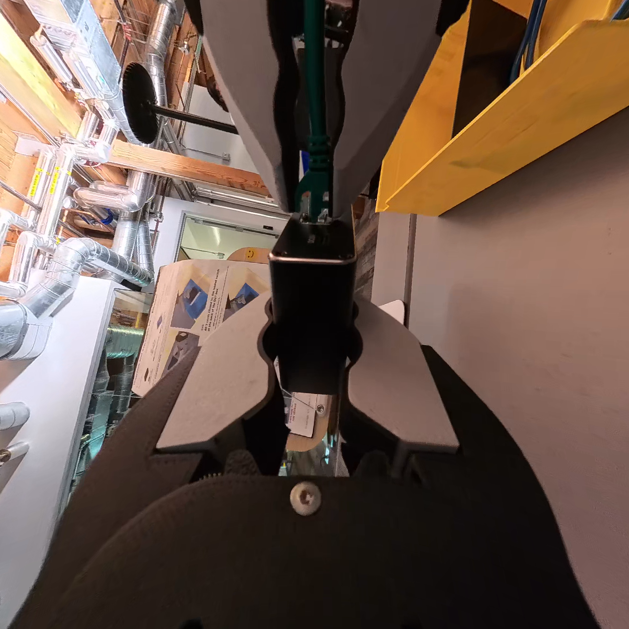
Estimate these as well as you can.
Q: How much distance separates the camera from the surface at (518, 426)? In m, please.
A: 0.250 meters.
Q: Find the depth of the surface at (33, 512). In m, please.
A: Depth: 2.159 meters.
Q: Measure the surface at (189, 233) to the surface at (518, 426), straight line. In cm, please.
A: Close to 515.5 centimeters.
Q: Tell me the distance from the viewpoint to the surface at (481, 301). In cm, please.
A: Depth: 31.8 centimeters.
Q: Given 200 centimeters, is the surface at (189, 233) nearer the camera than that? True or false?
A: false
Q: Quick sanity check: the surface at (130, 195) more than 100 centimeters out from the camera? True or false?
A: true
